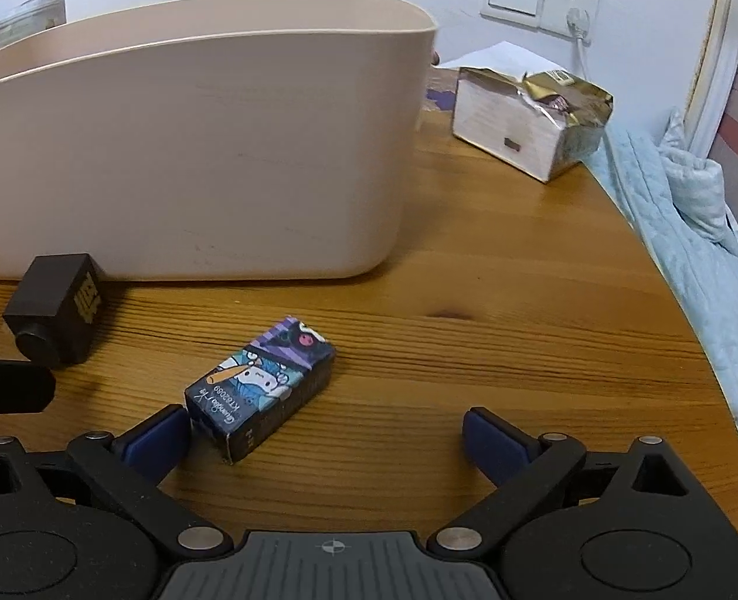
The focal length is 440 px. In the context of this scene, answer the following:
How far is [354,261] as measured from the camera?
195 millimetres

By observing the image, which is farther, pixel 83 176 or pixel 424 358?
pixel 424 358

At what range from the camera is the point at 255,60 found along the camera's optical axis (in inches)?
4.66

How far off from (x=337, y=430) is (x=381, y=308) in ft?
0.217

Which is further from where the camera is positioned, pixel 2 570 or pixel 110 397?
pixel 110 397

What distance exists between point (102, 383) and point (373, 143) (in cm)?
14.5

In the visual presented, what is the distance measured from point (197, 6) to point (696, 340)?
15.79 inches

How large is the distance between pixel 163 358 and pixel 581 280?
0.729 feet

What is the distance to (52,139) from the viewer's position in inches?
4.87

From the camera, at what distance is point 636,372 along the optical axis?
0.186 m

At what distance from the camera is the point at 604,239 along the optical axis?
0.267m

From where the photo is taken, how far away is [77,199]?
0.147 m

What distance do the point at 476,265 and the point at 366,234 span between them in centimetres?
7.5

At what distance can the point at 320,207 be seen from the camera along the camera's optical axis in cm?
16.8

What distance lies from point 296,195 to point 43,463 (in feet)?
0.413

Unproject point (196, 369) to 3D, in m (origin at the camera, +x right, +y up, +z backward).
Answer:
(-0.070, -0.028, -0.168)

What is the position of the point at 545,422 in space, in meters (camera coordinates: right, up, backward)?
(0.073, -0.049, -0.164)

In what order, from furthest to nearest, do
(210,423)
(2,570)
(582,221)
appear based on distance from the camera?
(582,221)
(210,423)
(2,570)

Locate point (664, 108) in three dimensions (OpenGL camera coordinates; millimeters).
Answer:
(498, 316, -554)

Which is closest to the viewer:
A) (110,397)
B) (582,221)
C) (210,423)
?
(210,423)

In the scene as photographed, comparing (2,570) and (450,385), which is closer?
(2,570)

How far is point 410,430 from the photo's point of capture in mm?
158

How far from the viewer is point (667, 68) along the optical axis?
0.504m
